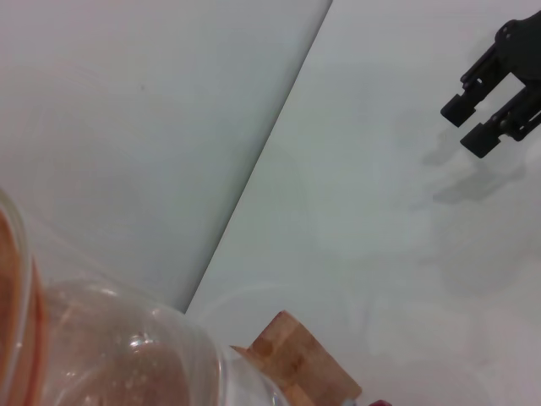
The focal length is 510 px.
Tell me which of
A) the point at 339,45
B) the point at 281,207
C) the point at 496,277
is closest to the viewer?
the point at 496,277

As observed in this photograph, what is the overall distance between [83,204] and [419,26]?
14.53 inches

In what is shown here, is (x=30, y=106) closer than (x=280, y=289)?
Yes

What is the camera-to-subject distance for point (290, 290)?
1.376 ft

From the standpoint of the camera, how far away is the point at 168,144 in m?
0.415

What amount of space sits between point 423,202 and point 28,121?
292 millimetres

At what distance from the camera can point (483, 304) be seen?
35.3 centimetres

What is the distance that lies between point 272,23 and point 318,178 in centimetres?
17.0

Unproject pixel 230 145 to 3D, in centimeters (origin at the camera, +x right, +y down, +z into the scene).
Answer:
(-3.2, -5.7, 48.1)

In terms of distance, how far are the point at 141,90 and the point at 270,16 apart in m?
0.190

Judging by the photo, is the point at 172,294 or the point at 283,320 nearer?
the point at 283,320

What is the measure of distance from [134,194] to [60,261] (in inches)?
2.94

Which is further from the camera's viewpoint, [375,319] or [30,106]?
[375,319]

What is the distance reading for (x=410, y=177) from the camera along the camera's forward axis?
430 millimetres

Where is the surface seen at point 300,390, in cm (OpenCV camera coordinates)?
(1.9, 10.2, 28.4)

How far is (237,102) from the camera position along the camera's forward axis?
0.483m

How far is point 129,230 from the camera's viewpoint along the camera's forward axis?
1.284 feet

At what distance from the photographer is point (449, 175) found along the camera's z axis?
41.6cm

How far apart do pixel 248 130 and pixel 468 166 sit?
0.668 ft

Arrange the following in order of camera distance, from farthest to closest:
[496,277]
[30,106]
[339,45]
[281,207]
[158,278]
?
[339,45] → [281,207] → [158,278] → [496,277] → [30,106]

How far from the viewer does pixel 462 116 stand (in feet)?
1.242

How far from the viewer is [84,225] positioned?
358mm

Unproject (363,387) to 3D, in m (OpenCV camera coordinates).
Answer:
(0.067, 0.126, 0.357)
